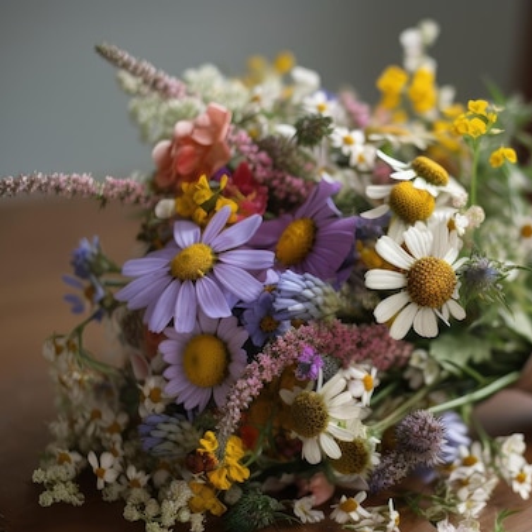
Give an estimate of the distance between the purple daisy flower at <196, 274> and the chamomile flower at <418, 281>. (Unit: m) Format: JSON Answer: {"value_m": 0.085}
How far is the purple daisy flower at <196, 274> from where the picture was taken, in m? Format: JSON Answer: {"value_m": 0.598}
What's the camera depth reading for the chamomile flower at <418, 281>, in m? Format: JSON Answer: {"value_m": 0.592}
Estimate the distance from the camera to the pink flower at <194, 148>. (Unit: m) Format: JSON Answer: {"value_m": 0.635}
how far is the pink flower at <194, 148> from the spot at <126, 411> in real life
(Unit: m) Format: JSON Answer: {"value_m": 0.113}
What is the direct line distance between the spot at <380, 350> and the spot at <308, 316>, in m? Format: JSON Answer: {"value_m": 0.036}
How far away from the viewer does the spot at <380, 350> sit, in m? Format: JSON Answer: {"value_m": 0.616}
